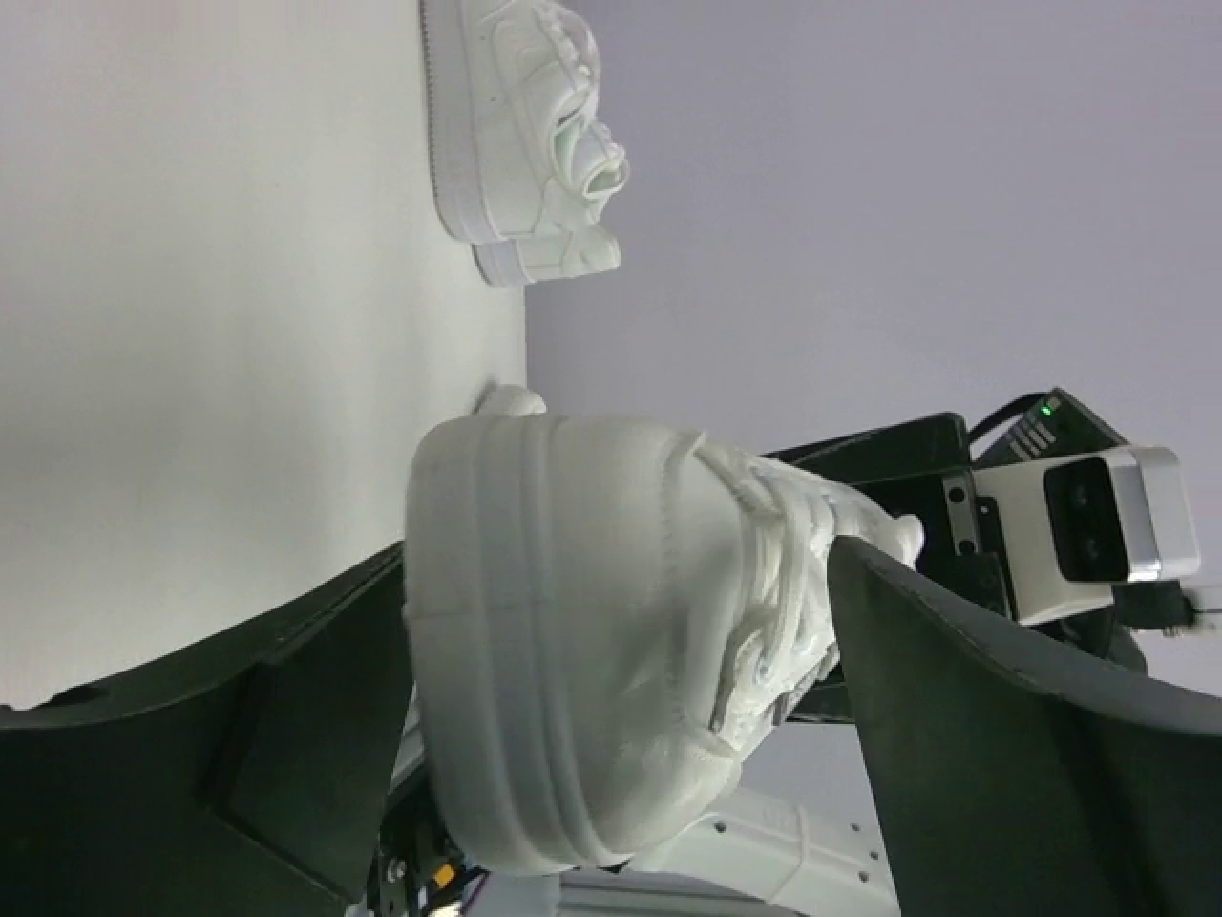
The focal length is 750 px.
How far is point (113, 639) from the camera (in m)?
0.261
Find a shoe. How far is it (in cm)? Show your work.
Location: (617, 612)
Edges: (663, 426), (663, 839)
Apparent span = 839 - 426 = 413 px
Real span ≈ 6.9 cm
Distance = focal length * real span / apparent span = 750 * 6.9 / 413 = 12.5 cm
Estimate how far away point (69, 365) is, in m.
0.246
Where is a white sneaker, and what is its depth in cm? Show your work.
Location: (579, 253)
Edges: (479, 269), (616, 246)
Apparent span = sqrt((616 - 479)^2 + (269 - 246)^2) = 139 px
Real span ≈ 11.8 cm
Distance = focal length * real span / apparent span = 750 * 11.8 / 139 = 63.7 cm
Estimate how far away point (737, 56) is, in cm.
78.0
